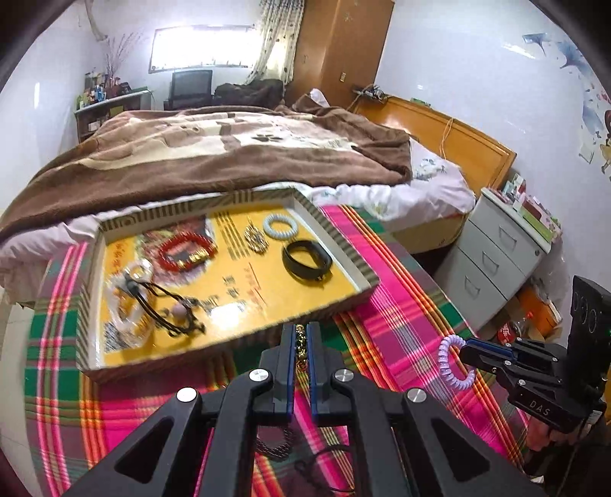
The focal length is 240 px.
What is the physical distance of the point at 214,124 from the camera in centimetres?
92.4

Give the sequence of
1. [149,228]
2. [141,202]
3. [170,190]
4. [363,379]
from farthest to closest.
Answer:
[170,190]
[141,202]
[149,228]
[363,379]

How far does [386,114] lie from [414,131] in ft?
1.16

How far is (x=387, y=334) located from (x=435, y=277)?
3.239 feet

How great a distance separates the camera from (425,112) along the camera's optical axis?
1.22 meters

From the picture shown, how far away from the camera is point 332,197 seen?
1.884 feet

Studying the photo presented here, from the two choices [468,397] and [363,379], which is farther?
[468,397]

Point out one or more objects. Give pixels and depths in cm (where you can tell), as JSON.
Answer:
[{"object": "pale blue coil", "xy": [281, 226], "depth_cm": 35.4}, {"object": "black band", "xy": [306, 261]}, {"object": "brown blanket", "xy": [214, 161], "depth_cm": 60.7}, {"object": "purple coil", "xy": [451, 361]}, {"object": "black cord necklace", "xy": [172, 310]}, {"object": "yellow-floored tray", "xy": [346, 245], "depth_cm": 30.6}]

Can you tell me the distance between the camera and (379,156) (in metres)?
0.97

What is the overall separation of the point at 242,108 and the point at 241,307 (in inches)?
68.65

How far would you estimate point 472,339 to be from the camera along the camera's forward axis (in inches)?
6.66

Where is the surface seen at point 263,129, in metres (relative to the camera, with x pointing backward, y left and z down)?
(-1.040, 0.203, -0.708)

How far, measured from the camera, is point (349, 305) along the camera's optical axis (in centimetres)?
25.7

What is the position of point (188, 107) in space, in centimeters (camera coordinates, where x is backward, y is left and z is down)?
(-175.0, 115.8, -161.1)

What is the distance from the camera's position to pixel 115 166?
0.49 m

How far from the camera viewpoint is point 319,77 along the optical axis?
1510 millimetres

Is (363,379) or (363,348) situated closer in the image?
(363,379)

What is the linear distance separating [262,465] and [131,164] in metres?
0.79
